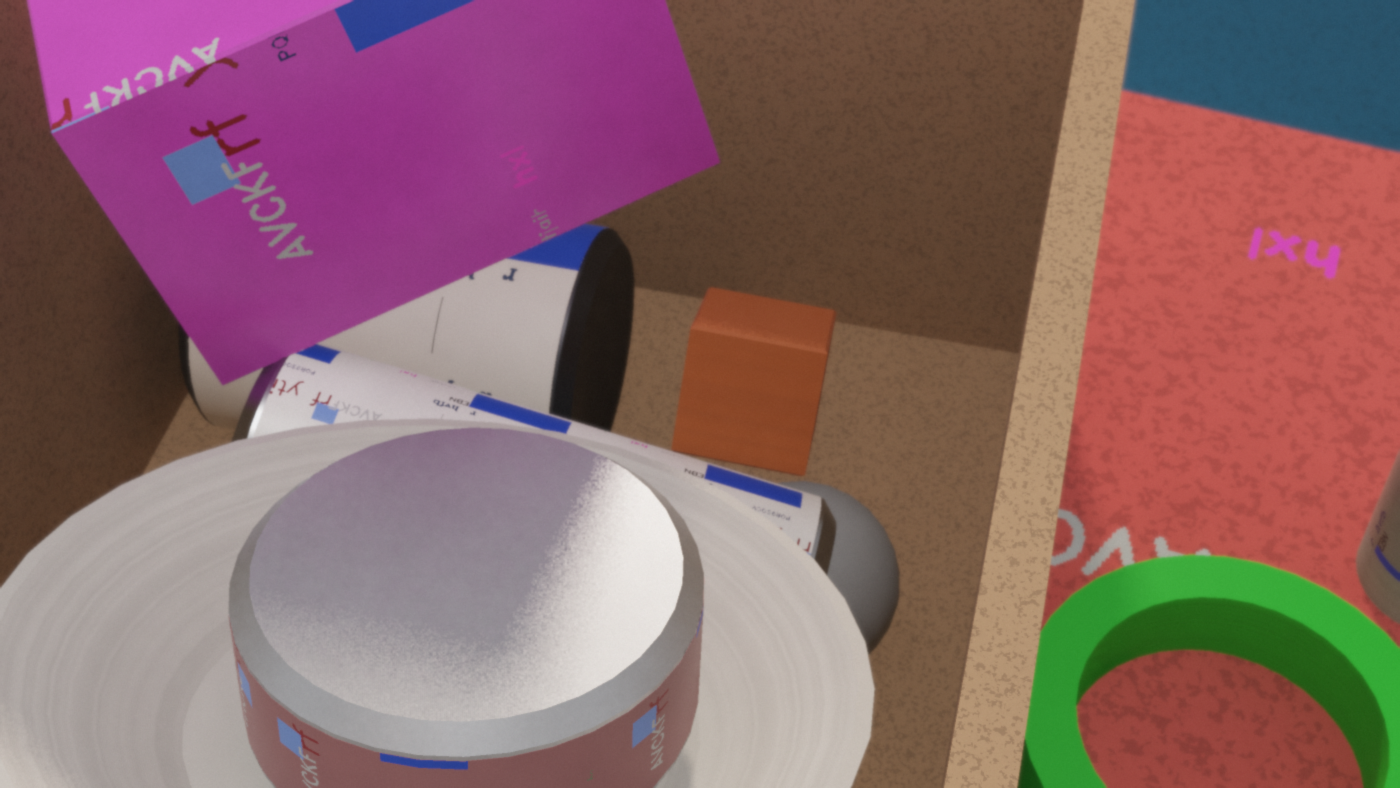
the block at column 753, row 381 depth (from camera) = 444 mm
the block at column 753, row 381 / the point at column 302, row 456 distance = 102 mm
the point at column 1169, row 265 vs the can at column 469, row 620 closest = The can at column 469, row 620
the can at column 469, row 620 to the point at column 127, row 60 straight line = 138 mm
